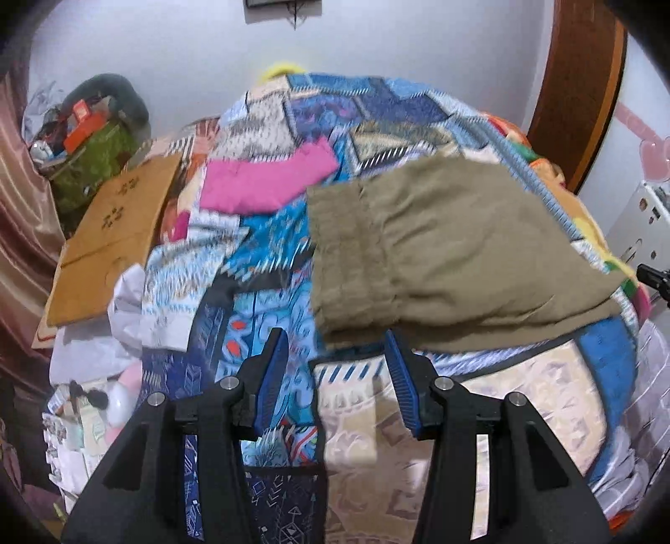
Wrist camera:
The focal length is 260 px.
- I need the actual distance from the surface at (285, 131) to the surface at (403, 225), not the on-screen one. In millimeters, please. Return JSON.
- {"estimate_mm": 513}
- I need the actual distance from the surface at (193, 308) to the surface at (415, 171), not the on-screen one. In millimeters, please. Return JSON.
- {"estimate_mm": 294}
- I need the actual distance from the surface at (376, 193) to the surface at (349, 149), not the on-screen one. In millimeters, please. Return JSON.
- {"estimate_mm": 227}
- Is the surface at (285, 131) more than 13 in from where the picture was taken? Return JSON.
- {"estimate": true}
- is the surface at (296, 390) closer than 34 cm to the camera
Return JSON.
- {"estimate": true}
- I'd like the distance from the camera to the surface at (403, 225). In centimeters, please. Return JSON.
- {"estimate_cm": 19.0}
